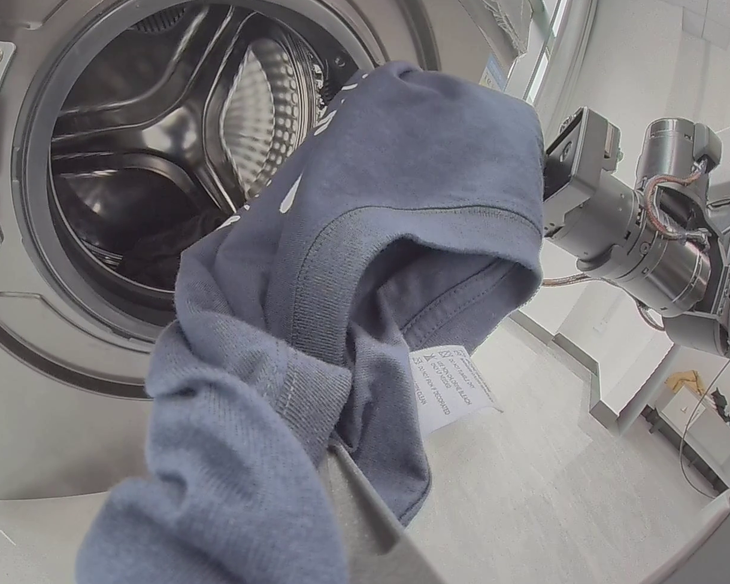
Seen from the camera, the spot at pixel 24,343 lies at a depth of 15 cm.
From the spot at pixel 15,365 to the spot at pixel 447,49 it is 49 cm.
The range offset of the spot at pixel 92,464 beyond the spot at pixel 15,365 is 11 cm.
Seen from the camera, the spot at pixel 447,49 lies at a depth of 26 cm.
